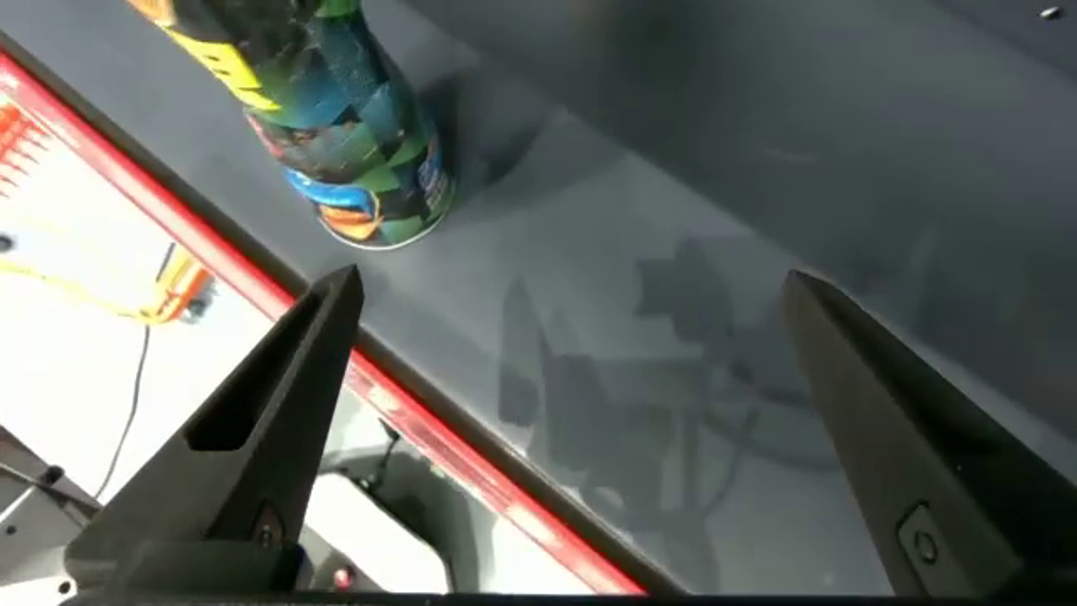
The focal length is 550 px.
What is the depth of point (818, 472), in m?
0.23
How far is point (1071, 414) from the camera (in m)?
0.23
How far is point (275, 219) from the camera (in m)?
0.26
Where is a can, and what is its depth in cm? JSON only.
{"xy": [293, 53], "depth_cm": 14.2}
